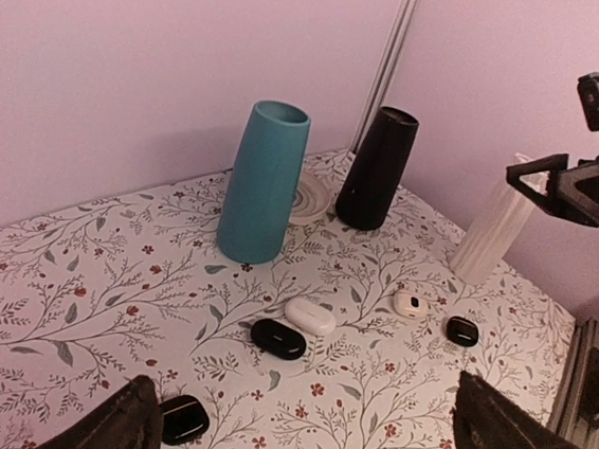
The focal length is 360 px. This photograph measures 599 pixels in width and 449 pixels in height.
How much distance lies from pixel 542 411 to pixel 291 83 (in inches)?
28.33

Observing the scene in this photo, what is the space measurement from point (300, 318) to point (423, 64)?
67.0 centimetres

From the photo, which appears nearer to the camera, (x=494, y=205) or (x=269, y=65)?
(x=494, y=205)

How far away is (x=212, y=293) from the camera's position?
44.8 centimetres

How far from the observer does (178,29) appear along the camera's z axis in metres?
0.451

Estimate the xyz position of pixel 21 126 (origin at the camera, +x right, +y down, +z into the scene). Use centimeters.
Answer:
(-37.1, -12.8, 37.1)

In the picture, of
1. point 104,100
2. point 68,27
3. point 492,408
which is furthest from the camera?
point 104,100

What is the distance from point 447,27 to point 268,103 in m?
0.554

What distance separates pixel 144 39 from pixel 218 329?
0.399 meters

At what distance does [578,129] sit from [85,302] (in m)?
0.883

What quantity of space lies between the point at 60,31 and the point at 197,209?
1.133 feet

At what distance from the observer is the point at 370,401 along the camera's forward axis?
1.238 feet

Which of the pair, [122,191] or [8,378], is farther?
[122,191]

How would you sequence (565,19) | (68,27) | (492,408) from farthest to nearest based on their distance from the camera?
(565,19)
(68,27)
(492,408)

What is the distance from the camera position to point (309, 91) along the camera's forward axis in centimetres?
71.9

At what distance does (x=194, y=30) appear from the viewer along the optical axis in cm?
46.9

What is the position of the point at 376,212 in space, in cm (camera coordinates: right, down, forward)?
(13.5, -2.1, 62.7)

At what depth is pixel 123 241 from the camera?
47.2cm

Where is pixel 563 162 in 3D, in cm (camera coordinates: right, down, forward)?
(26.3, -6.0, 29.0)

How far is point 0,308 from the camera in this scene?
32.3 cm

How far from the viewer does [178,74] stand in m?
0.500

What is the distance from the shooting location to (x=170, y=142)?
567 mm

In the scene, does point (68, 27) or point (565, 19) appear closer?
point (68, 27)
